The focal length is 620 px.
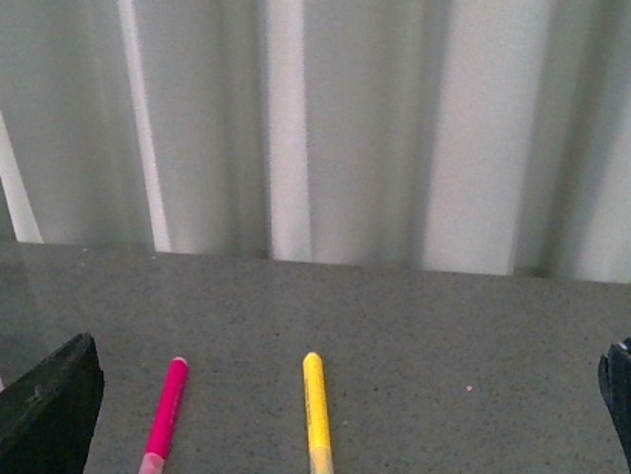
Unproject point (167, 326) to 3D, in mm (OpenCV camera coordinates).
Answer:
(-137, 82, 564)

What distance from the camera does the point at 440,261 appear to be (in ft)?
2.182

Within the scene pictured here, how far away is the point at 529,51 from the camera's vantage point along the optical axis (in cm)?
52.5

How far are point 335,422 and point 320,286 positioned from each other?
18.1 centimetres

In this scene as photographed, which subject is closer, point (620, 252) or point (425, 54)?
point (425, 54)

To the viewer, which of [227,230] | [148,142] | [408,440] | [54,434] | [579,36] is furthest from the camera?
[227,230]

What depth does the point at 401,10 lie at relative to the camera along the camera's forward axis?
539mm

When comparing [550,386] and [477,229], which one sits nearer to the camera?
[550,386]

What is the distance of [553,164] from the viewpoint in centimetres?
62.2

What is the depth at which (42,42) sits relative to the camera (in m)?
0.579

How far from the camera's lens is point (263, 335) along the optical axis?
0.555 metres

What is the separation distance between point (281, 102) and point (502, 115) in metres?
0.201

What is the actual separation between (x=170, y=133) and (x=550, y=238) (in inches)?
16.41

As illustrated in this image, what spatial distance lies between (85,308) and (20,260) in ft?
0.410

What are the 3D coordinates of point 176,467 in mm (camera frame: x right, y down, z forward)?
(-97, 161, 430)

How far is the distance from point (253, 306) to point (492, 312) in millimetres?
227

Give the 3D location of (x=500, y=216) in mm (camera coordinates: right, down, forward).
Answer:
(184, -20, 617)

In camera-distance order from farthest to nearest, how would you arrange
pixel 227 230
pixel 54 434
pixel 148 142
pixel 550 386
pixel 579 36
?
1. pixel 227 230
2. pixel 148 142
3. pixel 579 36
4. pixel 550 386
5. pixel 54 434

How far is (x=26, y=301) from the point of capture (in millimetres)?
593

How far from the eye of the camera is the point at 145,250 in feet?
2.363

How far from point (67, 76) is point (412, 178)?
369 mm

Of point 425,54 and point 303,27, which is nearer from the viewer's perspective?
point 303,27

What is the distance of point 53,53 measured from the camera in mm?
590
